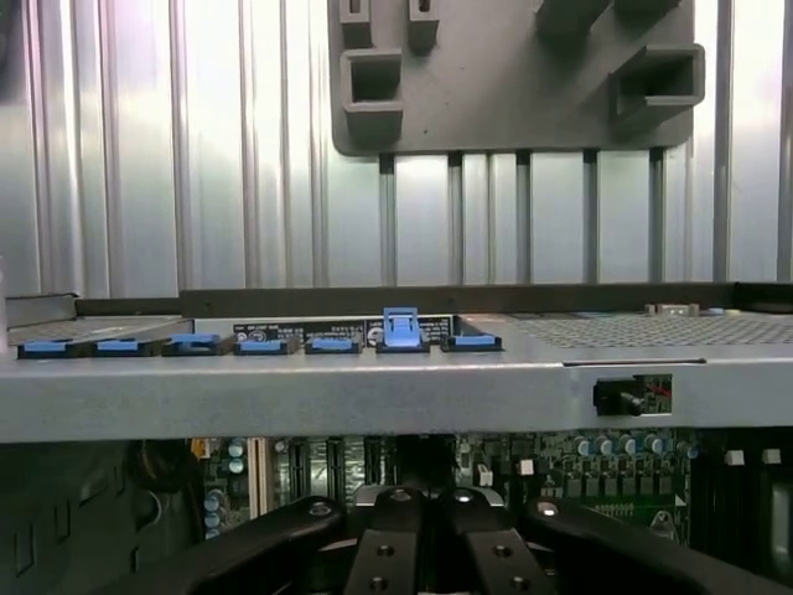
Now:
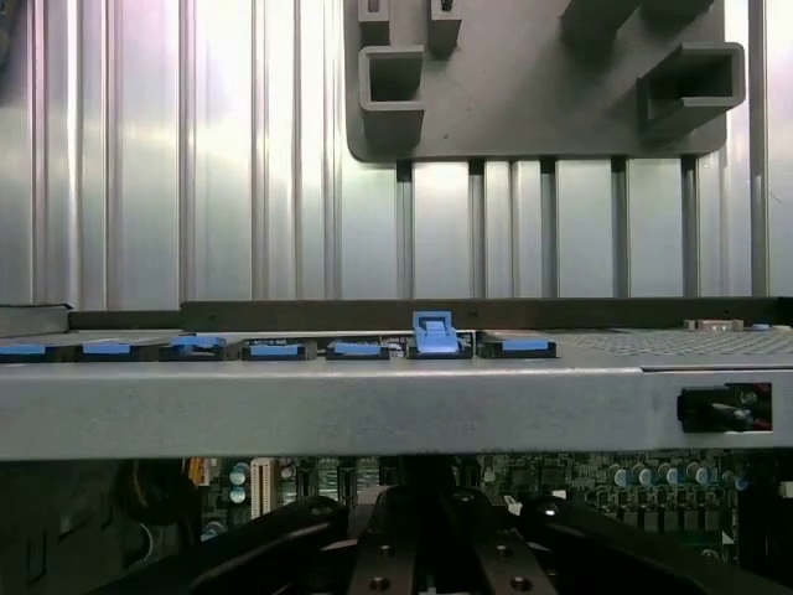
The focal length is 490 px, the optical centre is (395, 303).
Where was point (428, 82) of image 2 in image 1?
[408, 79]
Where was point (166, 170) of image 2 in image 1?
[162, 165]
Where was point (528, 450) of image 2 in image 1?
[472, 430]
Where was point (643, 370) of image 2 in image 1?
[564, 364]
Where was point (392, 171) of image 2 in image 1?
[374, 164]
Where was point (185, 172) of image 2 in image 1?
[179, 167]
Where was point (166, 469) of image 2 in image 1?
[171, 443]
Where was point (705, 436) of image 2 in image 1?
[616, 419]
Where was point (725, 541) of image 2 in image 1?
[678, 503]
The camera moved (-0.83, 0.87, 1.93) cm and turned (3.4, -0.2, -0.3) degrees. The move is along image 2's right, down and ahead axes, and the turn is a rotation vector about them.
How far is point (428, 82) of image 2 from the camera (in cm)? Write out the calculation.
Match in image 1: (408, 79)
Lens distortion: small
Without the rotation = (408, 79) rotated by (-3.4, 0.2, 0.3) degrees = (410, 113)
Shift in y = 113 - 82 = 31 px
Pixels from centre = 113 - 303 = -190 px
Depth = (focal length * move down - pixels from centre * move ahead) / shift = (490 * 0.87 - (-190) * 1.93) / 31 = (426.3 - (-366.7)) / 31 = 793 / 31 = 25.6 cm
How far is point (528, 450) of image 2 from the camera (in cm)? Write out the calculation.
Match in image 1: (472, 430)
Lens distortion: small
Without the rotation = (472, 430) rotated by (-3.4, 0.2, 0.3) degrees = (474, 462)
Shift in x = 474 - 528 = -54 px
Pixels from centre = 474 - 395 = 79 px
Depth = (focal length * move right - pixels from centre * move ahead) / shift = (490 * (-0.83) - 79 * 1.93) / (-54) = (-406.7 - 152.47) / (-54) = -559.17 / (-54) = 10.4 cm
